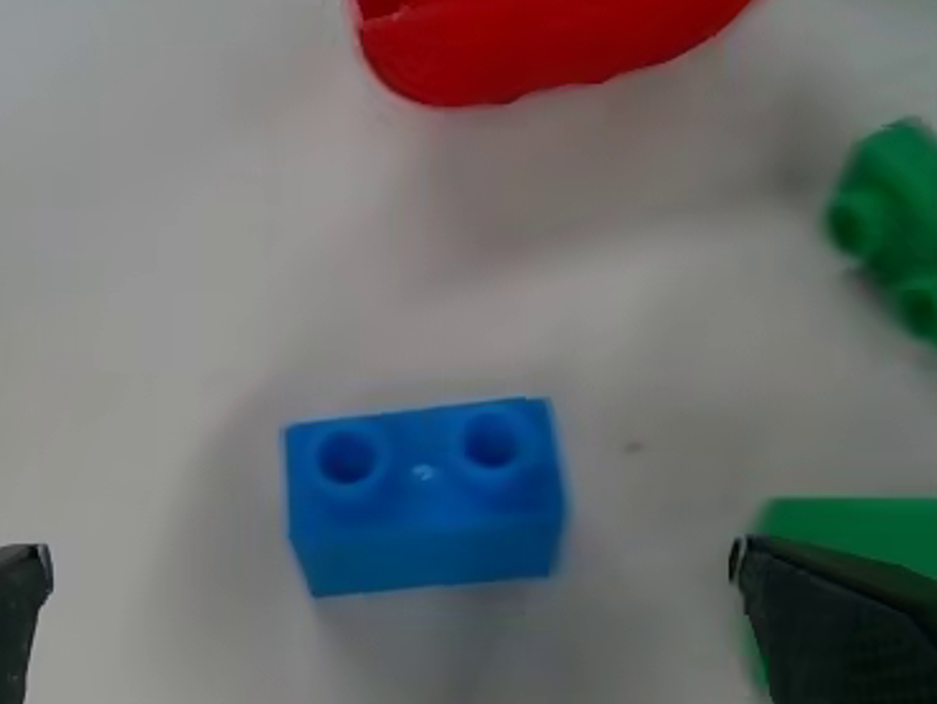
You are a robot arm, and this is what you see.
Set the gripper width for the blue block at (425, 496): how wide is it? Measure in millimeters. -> Maybe 30 millimeters.
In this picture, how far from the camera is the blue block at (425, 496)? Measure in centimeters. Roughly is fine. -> Looks like 11 centimeters.
